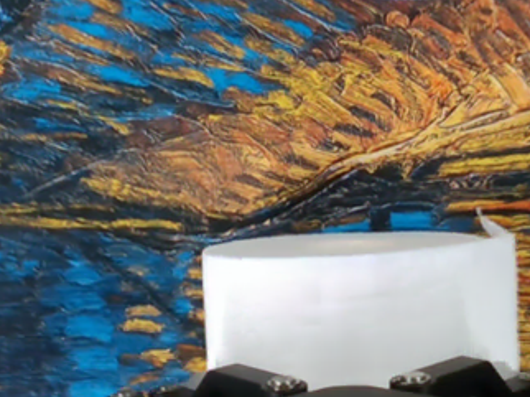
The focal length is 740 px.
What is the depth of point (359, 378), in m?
0.224
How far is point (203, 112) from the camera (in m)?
0.348
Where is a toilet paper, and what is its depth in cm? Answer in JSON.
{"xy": [341, 308], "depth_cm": 23.6}
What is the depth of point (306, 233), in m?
0.348
